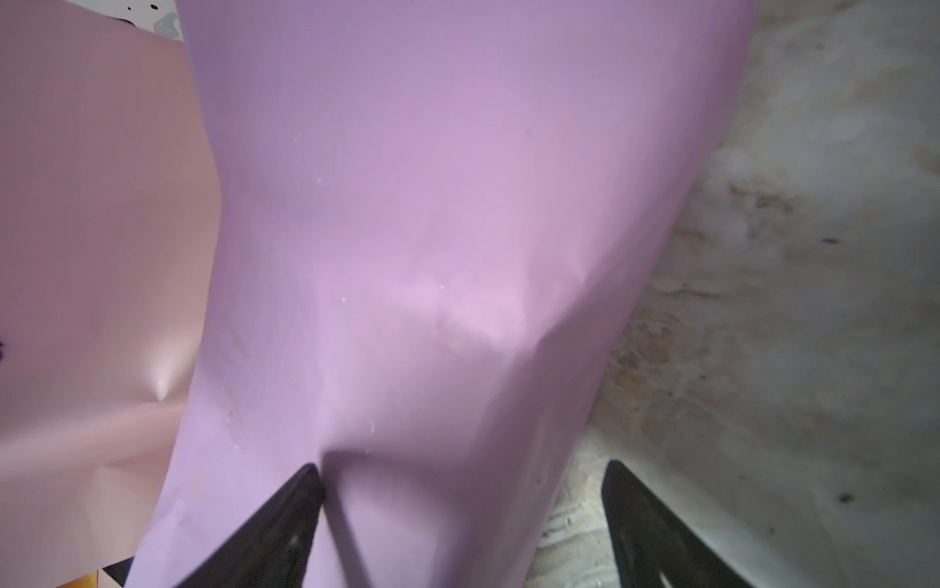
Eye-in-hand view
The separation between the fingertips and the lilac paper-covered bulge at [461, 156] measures 8.2 cm.
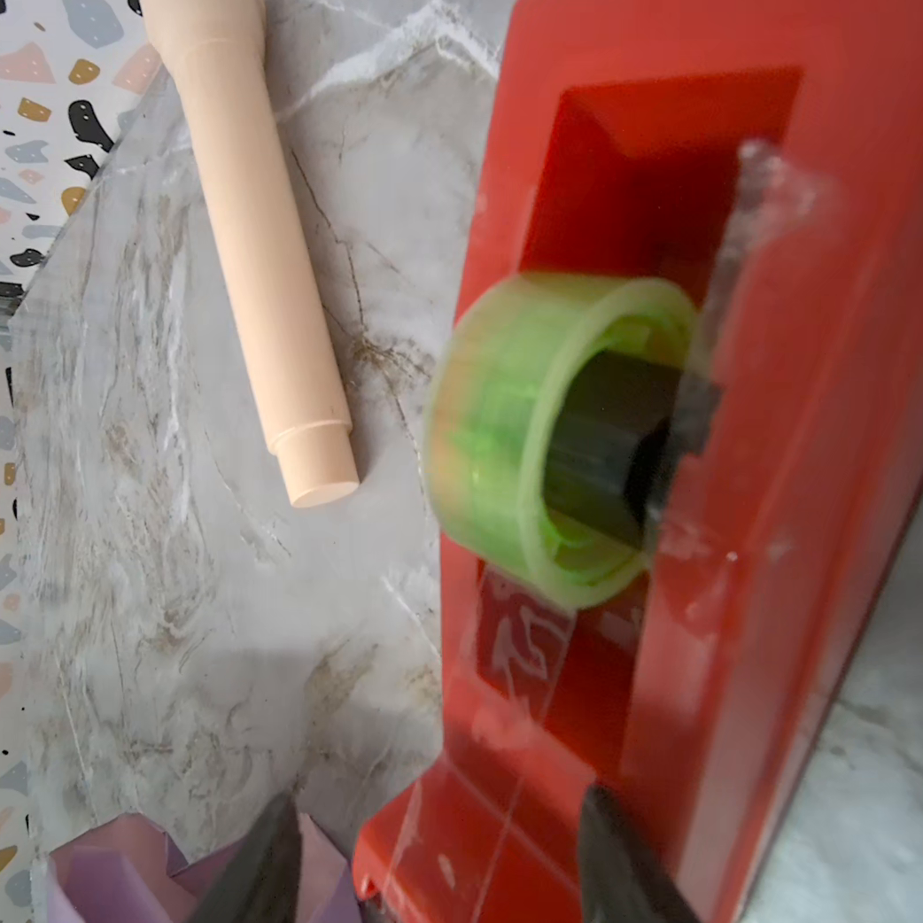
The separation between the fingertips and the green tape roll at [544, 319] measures 7.4 cm.
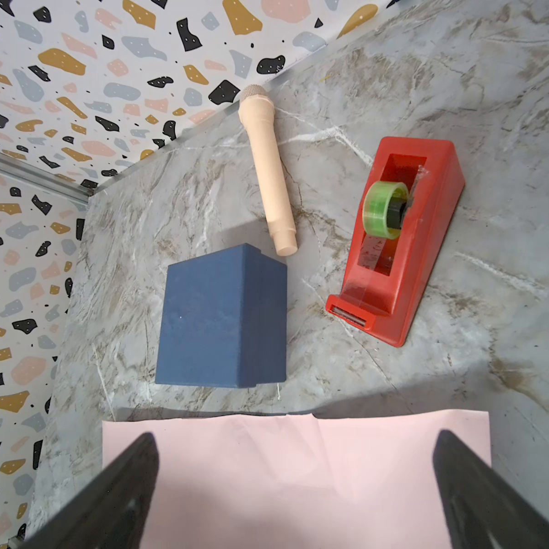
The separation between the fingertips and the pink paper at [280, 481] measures 26.5 cm.
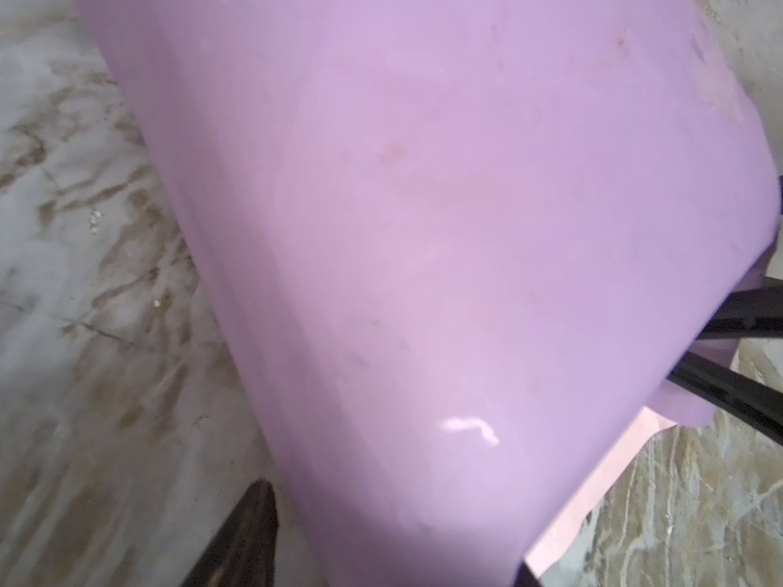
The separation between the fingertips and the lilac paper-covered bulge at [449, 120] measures 8.1 cm.
